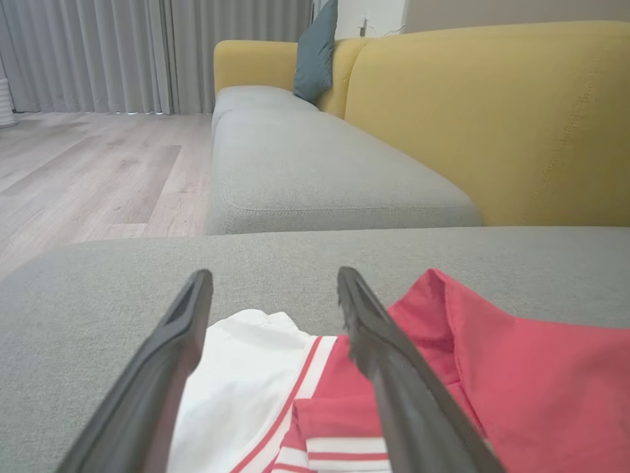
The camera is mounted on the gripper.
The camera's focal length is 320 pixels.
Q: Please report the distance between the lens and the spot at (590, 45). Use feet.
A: 1.9 ft
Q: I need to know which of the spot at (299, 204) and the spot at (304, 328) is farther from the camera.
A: The spot at (299, 204)
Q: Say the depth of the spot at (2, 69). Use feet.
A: 8.6 ft
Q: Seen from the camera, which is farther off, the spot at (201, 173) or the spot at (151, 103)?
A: The spot at (151, 103)
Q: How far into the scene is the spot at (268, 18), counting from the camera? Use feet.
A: 10.3 ft
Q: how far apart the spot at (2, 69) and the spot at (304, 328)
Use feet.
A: 13.5 ft
